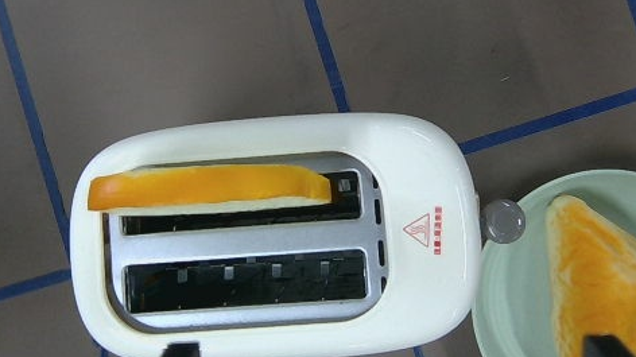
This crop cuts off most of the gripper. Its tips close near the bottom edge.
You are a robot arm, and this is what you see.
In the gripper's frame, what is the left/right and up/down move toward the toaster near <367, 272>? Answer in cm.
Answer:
The gripper should go 0.1 centimetres right and 3.9 centimetres down.
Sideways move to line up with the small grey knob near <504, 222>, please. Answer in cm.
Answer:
It's 7.7 centimetres right.
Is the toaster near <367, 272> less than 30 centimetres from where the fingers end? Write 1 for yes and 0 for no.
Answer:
1
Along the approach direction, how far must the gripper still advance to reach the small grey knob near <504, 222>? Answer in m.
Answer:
That'd be 0.184 metres.
